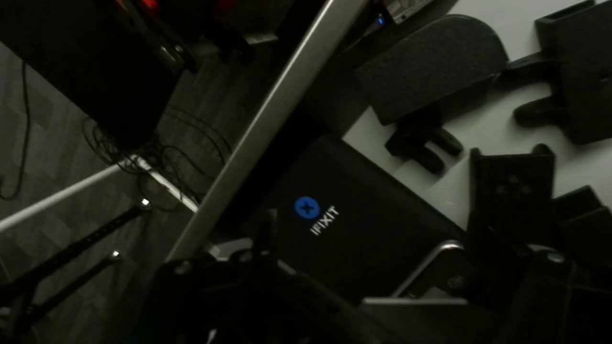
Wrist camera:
**Question:** Would you say the block at pixel [585, 71] lies more than 90mm from where the camera is? (Y/N)
**Answer:** Y

**Question:** Depth ordering question: the surface at [15, 245] in front of the surface at [475, 112] relative to the camera? (Y/N)
**Answer:** N

**Question:** What distance is the surface at [307, 182] from the camera at? Give it in mm.
**Answer:** ~287mm

**Question:** Tell me how far into the scene the flat black IFIXIT case at pixel [363, 206] sits, measured from the camera. Give it in mm.
**Answer:** ~287mm

**Question:** Estimate the camera's range to the surface at [356, 284]. Give it in mm.
**Answer:** ~318mm

**Question:** distance camera the surface at [50, 216]
Give it in mm.
**Answer:** ~1902mm

